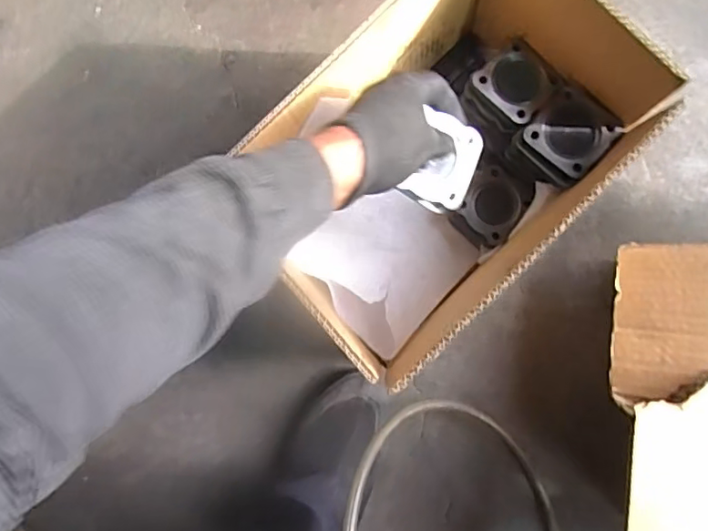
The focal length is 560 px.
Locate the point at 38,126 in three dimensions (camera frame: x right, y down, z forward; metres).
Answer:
(-0.413, -0.184, 0.765)

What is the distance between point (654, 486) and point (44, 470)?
1.403 feet

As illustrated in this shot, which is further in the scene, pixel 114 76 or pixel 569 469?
pixel 114 76

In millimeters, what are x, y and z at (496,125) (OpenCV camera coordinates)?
(146, -143, 563)

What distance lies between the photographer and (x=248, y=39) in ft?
2.425

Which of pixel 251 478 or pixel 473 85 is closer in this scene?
pixel 473 85

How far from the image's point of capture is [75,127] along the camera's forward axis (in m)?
0.763

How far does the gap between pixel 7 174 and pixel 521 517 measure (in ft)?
2.518

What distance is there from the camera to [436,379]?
654mm

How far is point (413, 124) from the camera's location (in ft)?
1.253

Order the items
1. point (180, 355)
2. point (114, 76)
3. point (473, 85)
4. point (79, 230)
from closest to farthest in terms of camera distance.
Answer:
1. point (79, 230)
2. point (180, 355)
3. point (473, 85)
4. point (114, 76)

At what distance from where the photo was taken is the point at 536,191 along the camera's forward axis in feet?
1.876

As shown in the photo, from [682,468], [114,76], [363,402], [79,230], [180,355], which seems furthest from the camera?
[114,76]

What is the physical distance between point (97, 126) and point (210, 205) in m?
0.558

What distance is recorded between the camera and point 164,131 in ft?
2.448

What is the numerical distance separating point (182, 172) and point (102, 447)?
0.545 metres

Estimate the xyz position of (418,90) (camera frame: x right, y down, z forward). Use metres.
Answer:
(0.048, -0.128, 0.404)

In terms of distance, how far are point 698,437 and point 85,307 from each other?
46.4 cm

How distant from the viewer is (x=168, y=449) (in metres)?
0.704

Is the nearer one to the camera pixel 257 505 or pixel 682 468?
pixel 682 468

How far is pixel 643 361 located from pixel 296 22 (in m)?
0.574

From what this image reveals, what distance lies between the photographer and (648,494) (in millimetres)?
441

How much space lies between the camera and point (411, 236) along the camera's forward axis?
0.624 metres
